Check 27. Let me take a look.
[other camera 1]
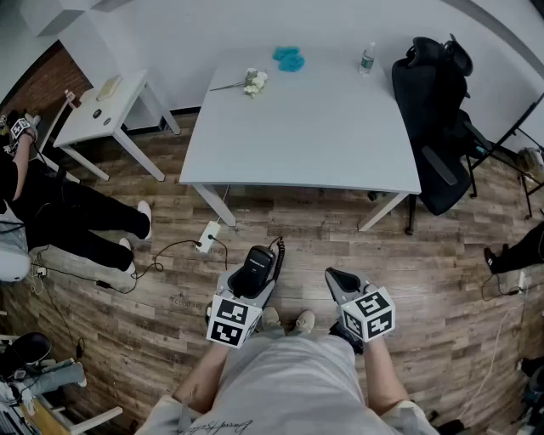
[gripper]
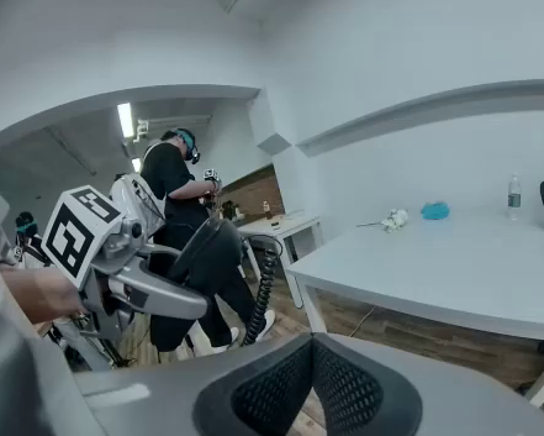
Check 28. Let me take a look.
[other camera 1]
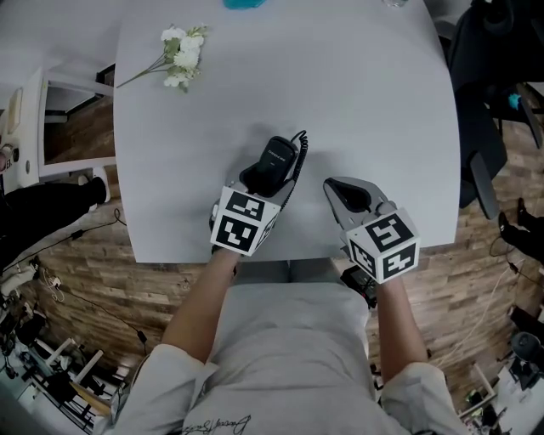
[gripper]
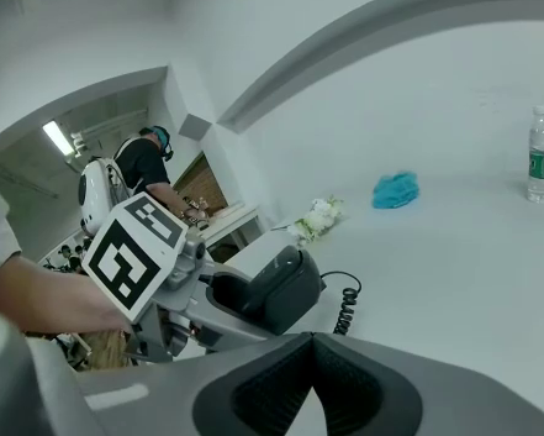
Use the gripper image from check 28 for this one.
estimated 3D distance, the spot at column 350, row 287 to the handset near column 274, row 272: 18.4 cm
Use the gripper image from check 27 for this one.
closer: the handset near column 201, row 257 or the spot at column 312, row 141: the handset near column 201, row 257
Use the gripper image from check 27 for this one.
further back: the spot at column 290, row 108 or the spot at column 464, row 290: the spot at column 290, row 108
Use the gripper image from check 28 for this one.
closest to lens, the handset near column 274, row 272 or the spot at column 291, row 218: the handset near column 274, row 272
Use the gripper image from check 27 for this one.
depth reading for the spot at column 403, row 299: 35.7 cm
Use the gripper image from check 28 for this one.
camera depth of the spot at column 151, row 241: 13.2 cm
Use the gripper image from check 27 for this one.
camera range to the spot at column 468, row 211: 68.4 cm
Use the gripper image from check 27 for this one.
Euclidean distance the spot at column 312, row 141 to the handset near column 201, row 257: 185.1 cm
